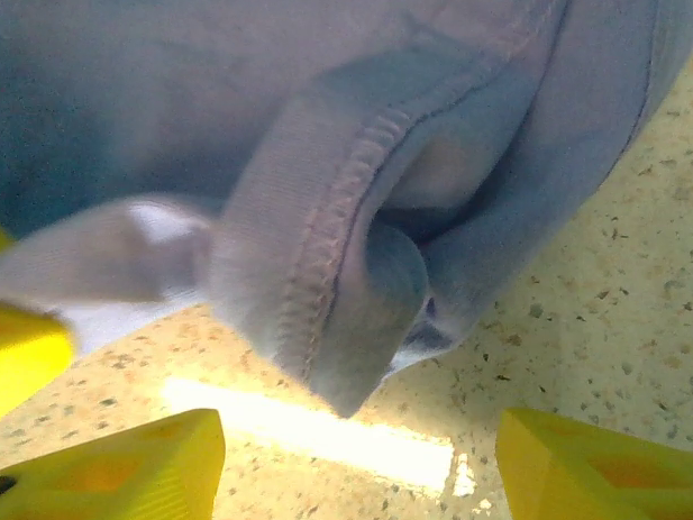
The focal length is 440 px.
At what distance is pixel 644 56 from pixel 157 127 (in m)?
0.143

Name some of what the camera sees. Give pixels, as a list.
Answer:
- bunched hem (352, 184)

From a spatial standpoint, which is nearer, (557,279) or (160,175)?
(557,279)

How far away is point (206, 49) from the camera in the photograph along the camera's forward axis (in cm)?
14.5

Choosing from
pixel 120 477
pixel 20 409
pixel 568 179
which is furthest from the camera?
pixel 20 409

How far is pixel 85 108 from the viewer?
0.155m

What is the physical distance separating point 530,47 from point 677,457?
0.325ft

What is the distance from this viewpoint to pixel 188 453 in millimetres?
77

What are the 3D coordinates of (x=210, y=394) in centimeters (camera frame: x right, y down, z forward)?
(-4.6, 4.5, 14.7)

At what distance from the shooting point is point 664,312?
114 millimetres

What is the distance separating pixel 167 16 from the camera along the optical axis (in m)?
0.148

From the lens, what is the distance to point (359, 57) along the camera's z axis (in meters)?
0.132

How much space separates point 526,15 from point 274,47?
0.244ft

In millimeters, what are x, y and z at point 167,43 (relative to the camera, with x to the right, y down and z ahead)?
(-60, -73, 148)

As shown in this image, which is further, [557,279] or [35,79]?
[35,79]

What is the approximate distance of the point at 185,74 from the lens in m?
0.147

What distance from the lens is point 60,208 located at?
15.5 centimetres

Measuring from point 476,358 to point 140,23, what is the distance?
15.5 cm
